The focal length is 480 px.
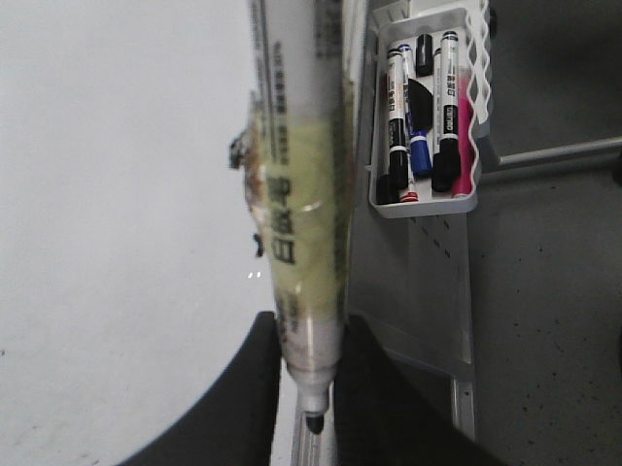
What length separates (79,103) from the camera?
234 millimetres

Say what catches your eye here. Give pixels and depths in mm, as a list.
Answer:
- marker (302, 194): 80 mm

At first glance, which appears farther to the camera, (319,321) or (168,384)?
(168,384)

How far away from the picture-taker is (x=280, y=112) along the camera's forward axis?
7.3 centimetres

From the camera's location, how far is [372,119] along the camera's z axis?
0.389m

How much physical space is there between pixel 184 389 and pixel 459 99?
0.320 metres

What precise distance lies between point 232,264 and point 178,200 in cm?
4.0

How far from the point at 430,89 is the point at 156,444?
427 millimetres

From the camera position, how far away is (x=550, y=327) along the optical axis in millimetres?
881

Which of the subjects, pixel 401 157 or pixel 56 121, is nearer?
pixel 56 121

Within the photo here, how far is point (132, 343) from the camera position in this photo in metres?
0.203

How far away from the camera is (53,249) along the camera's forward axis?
207 millimetres

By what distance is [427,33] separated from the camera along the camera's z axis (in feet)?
1.552

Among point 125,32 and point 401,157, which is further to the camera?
point 401,157

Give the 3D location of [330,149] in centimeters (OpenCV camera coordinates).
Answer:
(0.3, -1.0, 7.7)

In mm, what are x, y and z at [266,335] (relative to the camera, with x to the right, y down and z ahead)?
(-9, 25, 98)

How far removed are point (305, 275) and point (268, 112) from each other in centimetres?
3.2

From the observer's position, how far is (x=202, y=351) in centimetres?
20.9
